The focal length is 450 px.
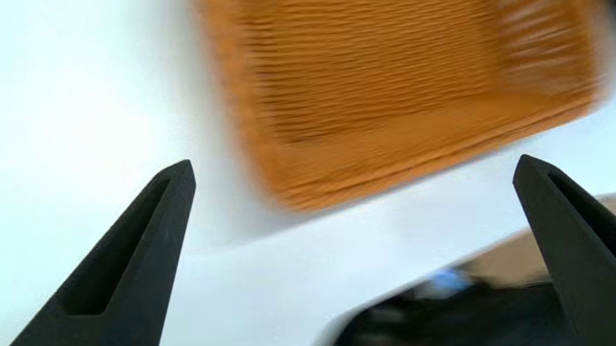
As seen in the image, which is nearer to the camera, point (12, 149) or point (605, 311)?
point (605, 311)

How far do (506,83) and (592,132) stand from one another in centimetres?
13.4

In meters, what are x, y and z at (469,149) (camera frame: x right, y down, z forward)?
(0.115, -0.017, 0.311)

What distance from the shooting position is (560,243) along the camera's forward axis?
0.10m

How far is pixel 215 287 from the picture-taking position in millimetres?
337

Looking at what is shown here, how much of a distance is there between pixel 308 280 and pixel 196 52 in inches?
7.77

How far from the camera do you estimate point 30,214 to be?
0.31 m

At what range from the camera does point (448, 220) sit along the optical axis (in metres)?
0.40

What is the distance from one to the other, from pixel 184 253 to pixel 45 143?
121 mm

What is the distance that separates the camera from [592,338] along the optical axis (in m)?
0.09

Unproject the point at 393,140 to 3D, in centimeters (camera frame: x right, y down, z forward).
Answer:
(6.5, -2.5, 33.5)

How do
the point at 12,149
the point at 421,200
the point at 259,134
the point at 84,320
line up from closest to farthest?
the point at 84,320, the point at 259,134, the point at 12,149, the point at 421,200

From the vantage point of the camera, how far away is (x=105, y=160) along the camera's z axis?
0.32 meters

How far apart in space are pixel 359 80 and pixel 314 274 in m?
0.16

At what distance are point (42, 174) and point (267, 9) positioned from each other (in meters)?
0.20

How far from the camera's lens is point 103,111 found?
322 mm

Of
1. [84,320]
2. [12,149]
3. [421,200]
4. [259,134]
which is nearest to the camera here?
[84,320]

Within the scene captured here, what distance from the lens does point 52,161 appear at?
31.1cm

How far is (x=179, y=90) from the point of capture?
0.34m

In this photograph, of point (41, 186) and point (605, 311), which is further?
point (41, 186)

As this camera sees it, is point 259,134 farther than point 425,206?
No

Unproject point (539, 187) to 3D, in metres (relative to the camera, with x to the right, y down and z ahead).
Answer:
(0.058, 0.004, 0.109)
